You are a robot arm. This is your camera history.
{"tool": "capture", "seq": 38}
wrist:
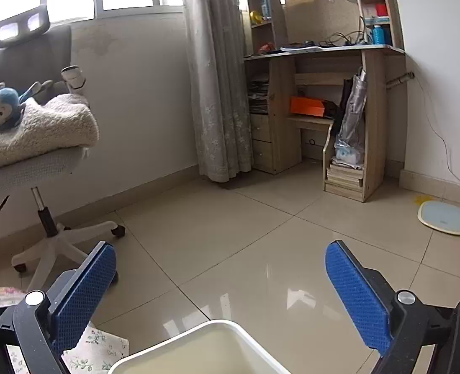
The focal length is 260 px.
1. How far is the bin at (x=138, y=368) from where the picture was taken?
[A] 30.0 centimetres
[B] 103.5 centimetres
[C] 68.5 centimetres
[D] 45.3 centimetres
[A]
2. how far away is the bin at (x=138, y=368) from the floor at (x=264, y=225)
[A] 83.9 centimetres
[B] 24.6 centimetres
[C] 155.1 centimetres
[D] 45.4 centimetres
[A]
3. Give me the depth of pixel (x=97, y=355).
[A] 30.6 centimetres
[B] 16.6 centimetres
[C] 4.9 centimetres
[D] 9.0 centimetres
[A]
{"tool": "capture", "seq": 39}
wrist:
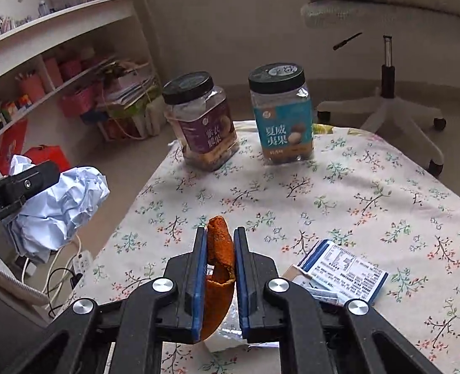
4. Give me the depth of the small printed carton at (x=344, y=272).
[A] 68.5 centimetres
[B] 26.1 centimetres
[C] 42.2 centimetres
[B]
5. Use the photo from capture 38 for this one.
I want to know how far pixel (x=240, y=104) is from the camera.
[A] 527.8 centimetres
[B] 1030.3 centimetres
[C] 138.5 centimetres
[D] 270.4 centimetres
[C]
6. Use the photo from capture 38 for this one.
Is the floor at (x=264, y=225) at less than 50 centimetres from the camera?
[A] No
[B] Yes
[A]
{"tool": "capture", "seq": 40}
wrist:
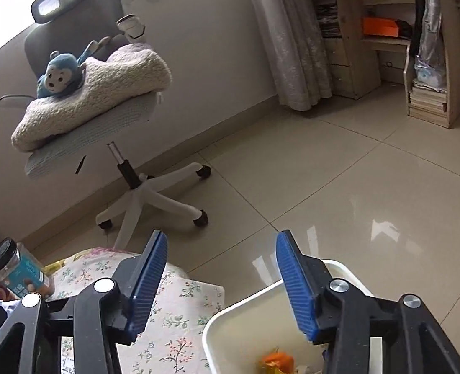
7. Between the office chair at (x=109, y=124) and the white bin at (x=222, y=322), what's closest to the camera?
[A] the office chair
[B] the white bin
[B]
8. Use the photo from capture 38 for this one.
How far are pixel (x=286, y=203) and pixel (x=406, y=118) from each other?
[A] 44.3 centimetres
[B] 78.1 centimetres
[B]
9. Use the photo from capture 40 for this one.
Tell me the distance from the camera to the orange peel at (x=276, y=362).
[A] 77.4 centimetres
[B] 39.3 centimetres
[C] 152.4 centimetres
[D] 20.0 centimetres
[B]
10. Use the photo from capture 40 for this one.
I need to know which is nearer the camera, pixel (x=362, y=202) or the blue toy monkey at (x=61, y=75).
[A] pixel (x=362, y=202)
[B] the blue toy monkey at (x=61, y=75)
[B]
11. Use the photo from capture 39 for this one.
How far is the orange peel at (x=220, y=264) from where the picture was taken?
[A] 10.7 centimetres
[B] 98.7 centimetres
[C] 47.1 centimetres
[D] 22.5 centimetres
[A]
